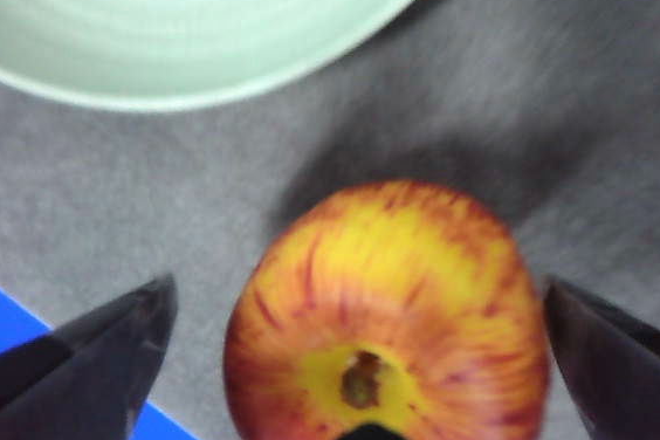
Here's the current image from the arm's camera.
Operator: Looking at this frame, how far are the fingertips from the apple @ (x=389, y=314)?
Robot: I'd put it at 1.5 in.
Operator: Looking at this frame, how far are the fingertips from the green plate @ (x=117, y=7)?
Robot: I'd put it at 4.1 in.
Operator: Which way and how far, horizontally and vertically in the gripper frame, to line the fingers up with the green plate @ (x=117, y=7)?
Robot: The gripper should go 2.7 in to the left and 2.6 in up.
